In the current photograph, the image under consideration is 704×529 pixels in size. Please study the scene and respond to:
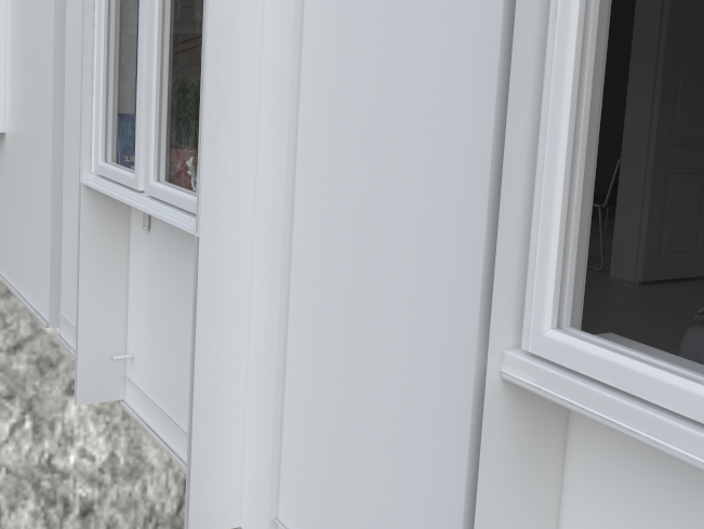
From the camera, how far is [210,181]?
238cm

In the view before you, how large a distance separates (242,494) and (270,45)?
1.18 meters

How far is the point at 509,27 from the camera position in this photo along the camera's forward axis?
53.7 inches

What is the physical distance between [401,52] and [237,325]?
925mm

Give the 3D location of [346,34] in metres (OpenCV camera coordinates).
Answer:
(-0.01, -0.50, 2.07)

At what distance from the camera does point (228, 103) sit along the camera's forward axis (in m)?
2.36

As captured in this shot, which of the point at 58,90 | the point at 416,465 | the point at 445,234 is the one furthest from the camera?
the point at 58,90

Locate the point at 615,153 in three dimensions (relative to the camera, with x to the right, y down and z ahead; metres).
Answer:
(2.80, -1.18, 10.03)

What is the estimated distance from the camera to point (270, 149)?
7.74ft

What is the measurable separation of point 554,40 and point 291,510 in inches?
58.7

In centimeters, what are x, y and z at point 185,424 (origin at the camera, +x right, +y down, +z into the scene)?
(-51, 49, 302)

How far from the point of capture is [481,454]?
1.46 m

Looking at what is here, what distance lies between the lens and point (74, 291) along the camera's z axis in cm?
409

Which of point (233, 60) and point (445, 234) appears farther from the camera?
point (233, 60)

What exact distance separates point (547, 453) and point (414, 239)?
1.75 ft

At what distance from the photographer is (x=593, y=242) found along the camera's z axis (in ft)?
25.1

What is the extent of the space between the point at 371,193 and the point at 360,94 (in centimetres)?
21

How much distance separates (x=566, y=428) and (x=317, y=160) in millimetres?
940

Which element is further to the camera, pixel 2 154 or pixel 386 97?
pixel 2 154

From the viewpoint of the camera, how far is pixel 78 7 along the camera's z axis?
387 centimetres

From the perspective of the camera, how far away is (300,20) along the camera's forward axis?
2.24 m

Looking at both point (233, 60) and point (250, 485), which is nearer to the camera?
point (233, 60)

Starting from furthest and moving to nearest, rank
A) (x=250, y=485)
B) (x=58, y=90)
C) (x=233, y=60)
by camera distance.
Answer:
(x=58, y=90) → (x=250, y=485) → (x=233, y=60)
